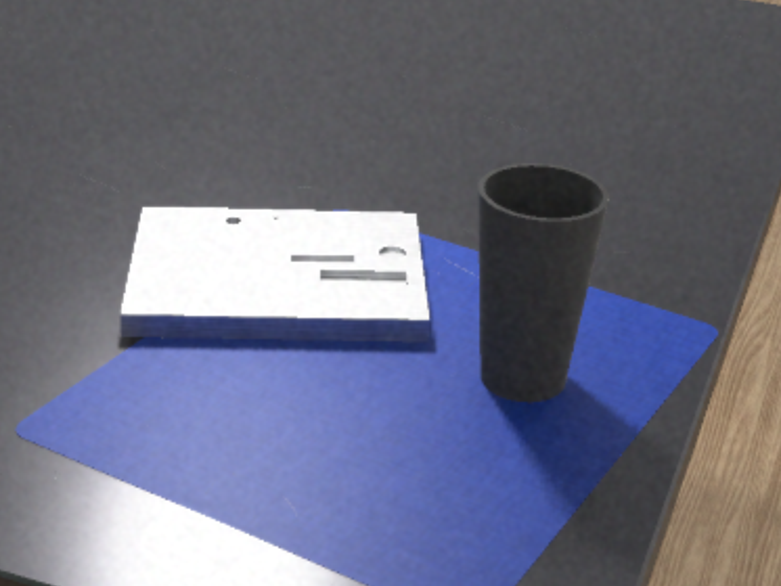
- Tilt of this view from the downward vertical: 60°
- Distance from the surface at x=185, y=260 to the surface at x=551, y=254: 0.24 m
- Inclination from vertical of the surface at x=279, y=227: 90°
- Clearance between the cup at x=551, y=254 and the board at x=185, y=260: 0.04 m
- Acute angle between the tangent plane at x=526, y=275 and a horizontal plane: 85°
